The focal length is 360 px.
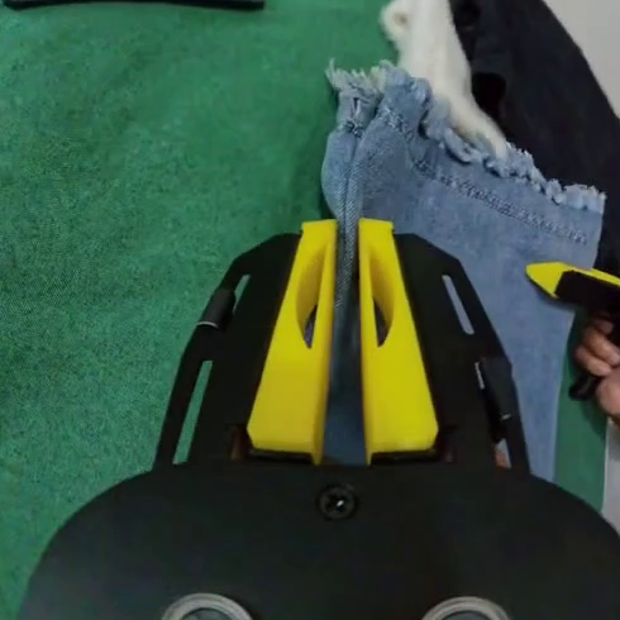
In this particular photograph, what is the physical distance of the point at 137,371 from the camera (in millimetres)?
166

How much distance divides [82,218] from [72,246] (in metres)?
0.01

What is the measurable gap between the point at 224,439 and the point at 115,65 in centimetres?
22.0

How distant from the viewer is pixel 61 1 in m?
0.14

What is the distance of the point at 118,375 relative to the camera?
0.16 meters

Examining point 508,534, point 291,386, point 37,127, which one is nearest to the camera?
point 508,534

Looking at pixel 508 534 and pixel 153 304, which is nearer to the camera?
pixel 508 534

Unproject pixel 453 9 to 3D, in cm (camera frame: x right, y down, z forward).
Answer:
(12.4, -25.9, 22.1)

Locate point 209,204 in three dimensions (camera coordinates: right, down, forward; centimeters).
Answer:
(-5.7, -5.7, 19.0)

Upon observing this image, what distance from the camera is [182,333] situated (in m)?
0.18

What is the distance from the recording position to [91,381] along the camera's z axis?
15.6cm

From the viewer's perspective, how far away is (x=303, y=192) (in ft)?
0.71

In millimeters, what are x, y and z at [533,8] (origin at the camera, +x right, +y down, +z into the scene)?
(267, -351, 267)

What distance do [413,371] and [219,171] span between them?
6.59 inches

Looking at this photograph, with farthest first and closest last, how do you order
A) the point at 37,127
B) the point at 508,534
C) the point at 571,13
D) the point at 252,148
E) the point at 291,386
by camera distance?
the point at 571,13
the point at 252,148
the point at 37,127
the point at 291,386
the point at 508,534

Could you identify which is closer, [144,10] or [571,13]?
[144,10]

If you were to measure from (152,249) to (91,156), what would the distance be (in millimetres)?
62

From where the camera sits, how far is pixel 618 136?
1.152 feet

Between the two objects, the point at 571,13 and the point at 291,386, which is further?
the point at 571,13

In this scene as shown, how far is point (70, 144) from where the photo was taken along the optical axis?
0.509ft

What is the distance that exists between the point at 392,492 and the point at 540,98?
16.41 inches

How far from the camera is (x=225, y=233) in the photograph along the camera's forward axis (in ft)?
0.63

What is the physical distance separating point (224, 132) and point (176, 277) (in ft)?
0.31
